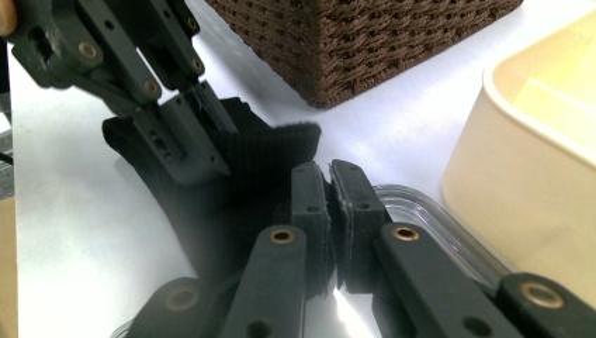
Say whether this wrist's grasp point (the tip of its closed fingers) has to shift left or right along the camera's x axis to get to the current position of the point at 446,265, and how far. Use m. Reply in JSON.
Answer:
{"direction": "right", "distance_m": 0.019}

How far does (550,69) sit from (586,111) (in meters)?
0.037

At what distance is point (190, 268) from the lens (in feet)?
0.498

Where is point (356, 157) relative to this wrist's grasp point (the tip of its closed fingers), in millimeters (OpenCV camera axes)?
(28, -14, 80)

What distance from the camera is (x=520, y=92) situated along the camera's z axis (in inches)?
6.30

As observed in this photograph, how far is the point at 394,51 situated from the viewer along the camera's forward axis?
0.218 metres

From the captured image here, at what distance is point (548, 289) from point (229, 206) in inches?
4.31

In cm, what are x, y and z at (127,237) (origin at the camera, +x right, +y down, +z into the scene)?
(-9.3, 3.8, 16.5)

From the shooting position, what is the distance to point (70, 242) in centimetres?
16.5

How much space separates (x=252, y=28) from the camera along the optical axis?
246 mm

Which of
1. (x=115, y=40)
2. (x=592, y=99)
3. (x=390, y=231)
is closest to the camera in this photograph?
(x=390, y=231)

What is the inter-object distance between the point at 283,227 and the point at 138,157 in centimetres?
13.4

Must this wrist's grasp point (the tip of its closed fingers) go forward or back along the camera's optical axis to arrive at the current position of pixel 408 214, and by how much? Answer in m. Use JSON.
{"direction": "forward", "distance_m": 0.050}

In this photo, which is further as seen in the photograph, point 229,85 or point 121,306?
point 229,85

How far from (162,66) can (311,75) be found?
0.091 metres

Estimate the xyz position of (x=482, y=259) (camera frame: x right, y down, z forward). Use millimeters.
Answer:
(89, 44, 146)

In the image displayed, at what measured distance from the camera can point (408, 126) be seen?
0.205 metres

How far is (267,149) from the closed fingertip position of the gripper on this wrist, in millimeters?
28

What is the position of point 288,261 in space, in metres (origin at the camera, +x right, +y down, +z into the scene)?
(-0.002, 0.018, 0.060)

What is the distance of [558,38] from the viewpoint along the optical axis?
0.144 m

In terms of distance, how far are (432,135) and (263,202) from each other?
0.127 metres

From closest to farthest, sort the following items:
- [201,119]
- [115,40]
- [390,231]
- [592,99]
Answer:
[390,231]
[115,40]
[201,119]
[592,99]

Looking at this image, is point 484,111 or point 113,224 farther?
point 113,224

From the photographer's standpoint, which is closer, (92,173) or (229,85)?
(92,173)

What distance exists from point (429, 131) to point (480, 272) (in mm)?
94

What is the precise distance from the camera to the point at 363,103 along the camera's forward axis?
0.221 metres

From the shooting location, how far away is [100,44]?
0.340 ft
